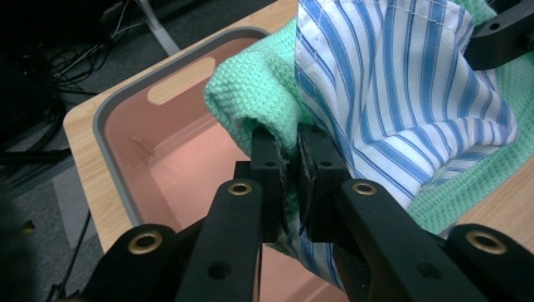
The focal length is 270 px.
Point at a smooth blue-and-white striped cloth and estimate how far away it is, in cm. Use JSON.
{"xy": [414, 115], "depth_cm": 10.9}
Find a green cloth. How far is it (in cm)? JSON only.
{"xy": [251, 93], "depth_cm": 9.3}
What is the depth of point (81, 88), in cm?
142.8
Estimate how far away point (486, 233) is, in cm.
5.9
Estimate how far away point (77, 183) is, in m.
1.091
